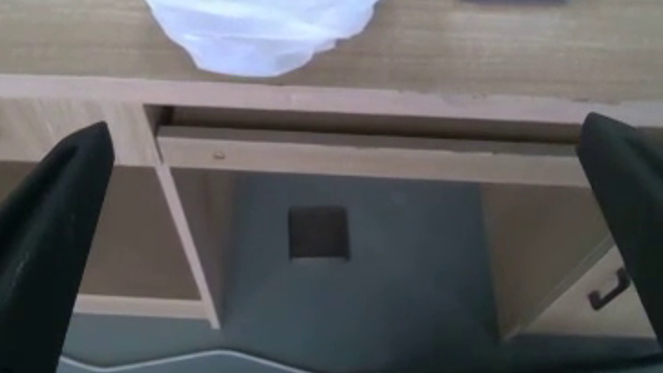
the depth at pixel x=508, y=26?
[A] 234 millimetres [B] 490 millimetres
[B] 490 millimetres
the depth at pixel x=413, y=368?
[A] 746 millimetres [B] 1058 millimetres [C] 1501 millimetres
[B] 1058 millimetres
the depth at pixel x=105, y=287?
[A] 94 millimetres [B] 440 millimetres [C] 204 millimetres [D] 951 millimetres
[D] 951 millimetres
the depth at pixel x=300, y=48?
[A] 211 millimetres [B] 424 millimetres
[B] 424 millimetres
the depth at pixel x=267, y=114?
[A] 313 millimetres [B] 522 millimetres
[B] 522 millimetres
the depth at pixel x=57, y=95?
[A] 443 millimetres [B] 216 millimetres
[A] 443 millimetres
